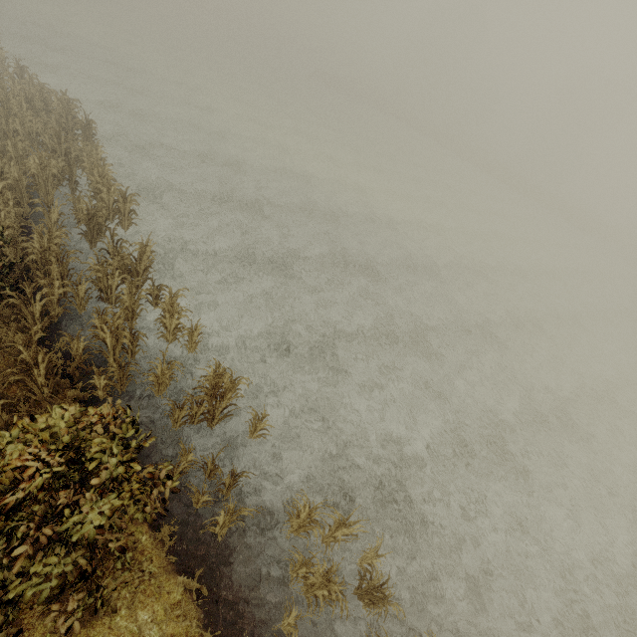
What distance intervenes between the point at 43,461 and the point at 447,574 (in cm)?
908

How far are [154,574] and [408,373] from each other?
9.76m

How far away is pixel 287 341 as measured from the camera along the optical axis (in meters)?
11.6

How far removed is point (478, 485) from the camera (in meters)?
10.2

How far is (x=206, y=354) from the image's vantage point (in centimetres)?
1003

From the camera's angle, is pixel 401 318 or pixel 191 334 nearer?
pixel 191 334

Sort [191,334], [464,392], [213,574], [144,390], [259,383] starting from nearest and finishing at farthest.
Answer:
[213,574] → [144,390] → [191,334] → [259,383] → [464,392]

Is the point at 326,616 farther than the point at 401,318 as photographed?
No

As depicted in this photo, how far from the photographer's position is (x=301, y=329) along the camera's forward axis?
12242 millimetres

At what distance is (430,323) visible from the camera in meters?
15.6

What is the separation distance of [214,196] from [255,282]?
684 centimetres

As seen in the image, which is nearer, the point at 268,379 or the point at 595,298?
the point at 268,379

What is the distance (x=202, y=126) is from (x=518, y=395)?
2648cm

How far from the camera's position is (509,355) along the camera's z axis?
52.8 ft

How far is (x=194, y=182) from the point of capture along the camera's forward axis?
679 inches

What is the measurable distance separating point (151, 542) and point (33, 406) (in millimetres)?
4149

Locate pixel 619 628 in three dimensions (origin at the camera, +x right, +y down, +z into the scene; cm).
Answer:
(810, 834, 857)

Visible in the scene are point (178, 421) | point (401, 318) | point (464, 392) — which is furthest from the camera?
point (401, 318)

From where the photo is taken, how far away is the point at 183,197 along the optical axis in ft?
52.0

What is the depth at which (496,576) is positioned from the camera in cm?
838
